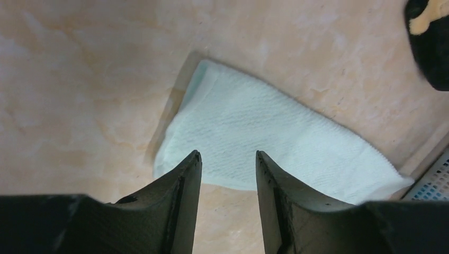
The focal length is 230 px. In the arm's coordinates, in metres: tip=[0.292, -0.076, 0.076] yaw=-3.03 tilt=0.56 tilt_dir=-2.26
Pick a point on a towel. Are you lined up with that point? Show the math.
Towel: at (238, 118)
Where the gripper would land: (198, 117)
Error right in the image ≈ 0.039 m
Error up in the image ≈ -0.009 m
Image right, in the arm's axes = (cos(yaw), sin(yaw)) = (cos(-3.03), sin(-3.03)) = (-0.994, -0.111)
Image up, in the arm's axes = (-sin(yaw), cos(yaw)) = (0.111, -0.994)
Move = error right · image right + error up · image up = 0.039 · (-0.994, -0.111) + (-0.009) · (0.111, -0.994) = (-0.040, 0.005) m
New position = tip + move = (0.292, -0.076) + (-0.040, 0.005) = (0.252, -0.071) m
Length of the move = √((-0.040)² + 0.005²) = 0.040 m
Lined up (within 0.02 m)? 0.040 ≥ 0.02, so no
